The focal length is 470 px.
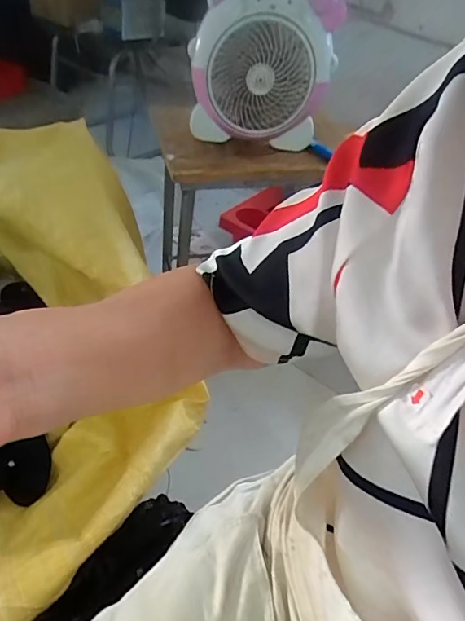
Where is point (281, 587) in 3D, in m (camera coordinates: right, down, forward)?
(0.041, 0.237, 0.395)

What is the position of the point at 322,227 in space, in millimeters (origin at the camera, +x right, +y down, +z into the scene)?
(52, -48, 279)

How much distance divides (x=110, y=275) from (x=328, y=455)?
61.8cm

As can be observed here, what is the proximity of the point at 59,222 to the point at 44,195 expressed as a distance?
6.5 cm

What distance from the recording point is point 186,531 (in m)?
0.482

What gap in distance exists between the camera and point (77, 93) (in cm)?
227.0

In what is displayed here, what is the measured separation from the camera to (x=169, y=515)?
2.297ft

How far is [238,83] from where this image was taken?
901mm

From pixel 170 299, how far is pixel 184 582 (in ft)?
0.856

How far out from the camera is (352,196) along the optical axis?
25.6 cm

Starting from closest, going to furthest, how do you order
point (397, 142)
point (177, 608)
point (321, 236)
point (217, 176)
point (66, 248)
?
point (397, 142)
point (321, 236)
point (177, 608)
point (66, 248)
point (217, 176)

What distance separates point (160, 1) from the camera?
1.819 metres

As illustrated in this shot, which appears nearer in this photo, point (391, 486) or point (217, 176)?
point (391, 486)

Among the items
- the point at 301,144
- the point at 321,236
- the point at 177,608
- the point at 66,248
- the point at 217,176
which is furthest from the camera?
the point at 301,144

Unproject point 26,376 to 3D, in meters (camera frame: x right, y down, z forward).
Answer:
(-0.099, 0.032, 0.216)

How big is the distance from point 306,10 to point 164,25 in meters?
1.323

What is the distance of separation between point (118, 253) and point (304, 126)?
1.444ft

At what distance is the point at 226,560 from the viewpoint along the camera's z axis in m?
0.412

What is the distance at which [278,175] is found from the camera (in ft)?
2.986

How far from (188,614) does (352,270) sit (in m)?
0.316

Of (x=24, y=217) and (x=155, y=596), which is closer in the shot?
(x=155, y=596)

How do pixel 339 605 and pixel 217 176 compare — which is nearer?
pixel 339 605

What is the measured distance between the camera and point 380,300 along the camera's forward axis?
248 mm
